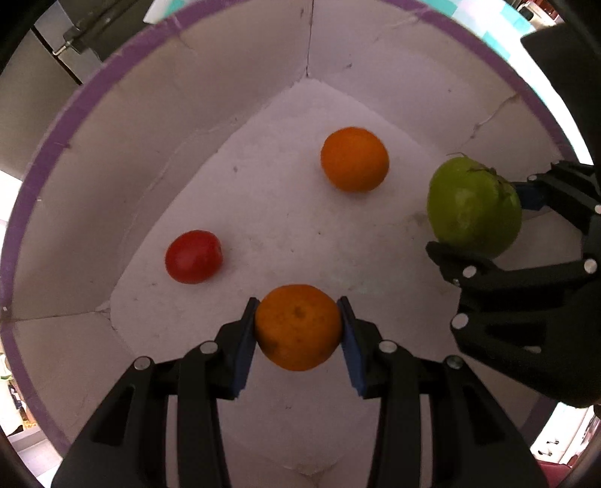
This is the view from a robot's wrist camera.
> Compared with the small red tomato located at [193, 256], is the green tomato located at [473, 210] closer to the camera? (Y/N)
Y
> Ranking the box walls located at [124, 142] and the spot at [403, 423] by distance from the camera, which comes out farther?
Farther: the box walls located at [124, 142]
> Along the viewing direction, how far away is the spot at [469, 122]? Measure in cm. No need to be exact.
The depth is 12 centimetres.
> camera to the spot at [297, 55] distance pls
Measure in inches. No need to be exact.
Its depth is about 6 inches.
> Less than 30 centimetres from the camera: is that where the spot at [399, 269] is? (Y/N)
Y
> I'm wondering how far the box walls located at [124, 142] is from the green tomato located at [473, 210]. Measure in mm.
Best guess: 189 millimetres.
